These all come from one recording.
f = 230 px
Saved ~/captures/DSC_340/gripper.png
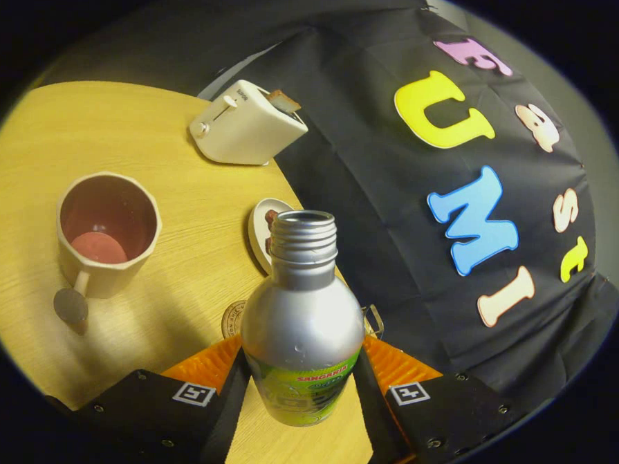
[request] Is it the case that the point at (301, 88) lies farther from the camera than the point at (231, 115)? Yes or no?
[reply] Yes.
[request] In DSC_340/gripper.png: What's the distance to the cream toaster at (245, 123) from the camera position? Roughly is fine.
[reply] 33 centimetres.
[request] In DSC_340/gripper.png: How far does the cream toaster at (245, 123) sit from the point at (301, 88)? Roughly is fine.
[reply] 47 centimetres.
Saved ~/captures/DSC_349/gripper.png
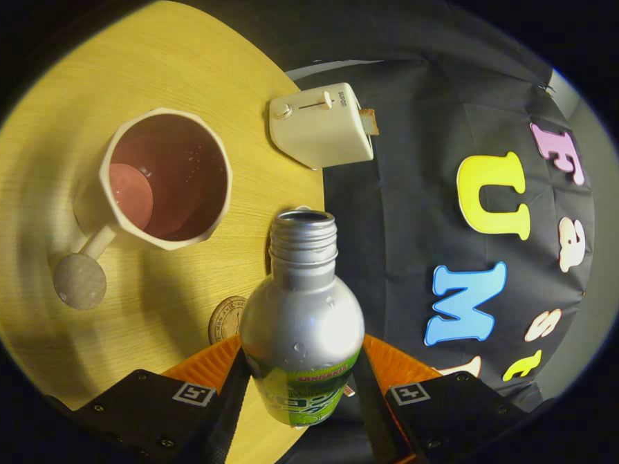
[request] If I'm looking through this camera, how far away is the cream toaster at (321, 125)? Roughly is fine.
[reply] 32 centimetres.
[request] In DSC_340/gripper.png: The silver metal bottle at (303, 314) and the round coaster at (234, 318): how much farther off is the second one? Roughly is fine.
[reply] 16 centimetres.
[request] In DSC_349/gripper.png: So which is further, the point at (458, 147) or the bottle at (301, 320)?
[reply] The point at (458, 147).
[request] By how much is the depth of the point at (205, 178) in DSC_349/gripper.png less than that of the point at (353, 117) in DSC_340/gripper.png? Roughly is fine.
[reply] 48 centimetres.
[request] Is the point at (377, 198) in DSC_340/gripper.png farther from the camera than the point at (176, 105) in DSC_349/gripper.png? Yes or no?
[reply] Yes.
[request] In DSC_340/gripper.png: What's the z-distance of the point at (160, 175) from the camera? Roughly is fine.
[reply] 27 centimetres.
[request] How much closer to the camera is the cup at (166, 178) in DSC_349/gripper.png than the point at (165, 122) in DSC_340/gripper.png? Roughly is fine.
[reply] 19 centimetres.
